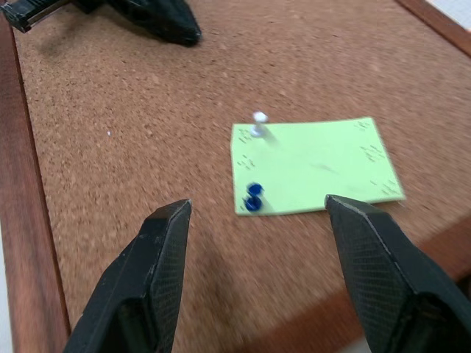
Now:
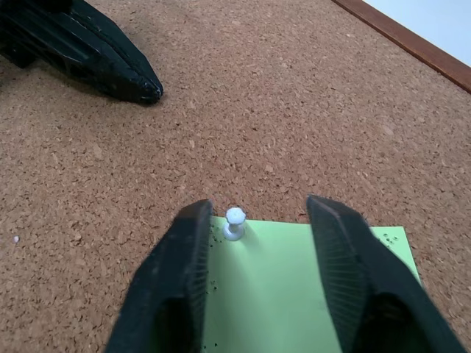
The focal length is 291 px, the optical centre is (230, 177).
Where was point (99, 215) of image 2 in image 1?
[162, 120]
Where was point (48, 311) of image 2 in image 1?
[138, 174]
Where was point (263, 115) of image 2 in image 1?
[278, 55]
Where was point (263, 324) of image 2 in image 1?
[277, 184]
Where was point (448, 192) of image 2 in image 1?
[416, 112]
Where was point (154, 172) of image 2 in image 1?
[198, 93]
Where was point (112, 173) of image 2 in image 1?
[168, 94]
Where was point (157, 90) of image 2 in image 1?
[197, 33]
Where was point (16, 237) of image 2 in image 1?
[108, 132]
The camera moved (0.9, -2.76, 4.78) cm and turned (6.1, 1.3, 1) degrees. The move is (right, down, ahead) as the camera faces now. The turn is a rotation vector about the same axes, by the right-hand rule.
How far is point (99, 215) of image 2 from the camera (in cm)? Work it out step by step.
In image 1: (162, 120)
Lens distortion: small
Corrected for the turn = (162, 120) rotated by (-6.1, -1.3, -1) degrees = (155, 153)
Shift in y = 153 − 215 = -62 px
Pixels from centre = 153 − 177 = -24 px
Depth = (focal length × move down − pixels from centre × move ahead) ÷ shift = (291 × (-2.76) − (-24) × 4.78) ÷ (-62) = (-803.16 − (-114.72)) ÷ (-62) = -688.44 ÷ (-62) = 11.1 cm
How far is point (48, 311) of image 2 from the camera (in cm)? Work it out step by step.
In image 1: (138, 174)
Lens distortion: small
Corrected for the turn = (138, 174) rotated by (-6.1, -1.3, -1) degrees = (130, 207)
Shift in y = 207 − 311 = -104 px
Pixels from centre = 207 − 177 = 30 px
Depth = (focal length × move down − pixels from centre × move ahead) ÷ shift = (291 × (-2.76) − 30 × 4.78) ÷ (-104) = (-803.16 − 143.4) ÷ (-104) = -946.56 ÷ (-104) = 9.1 cm
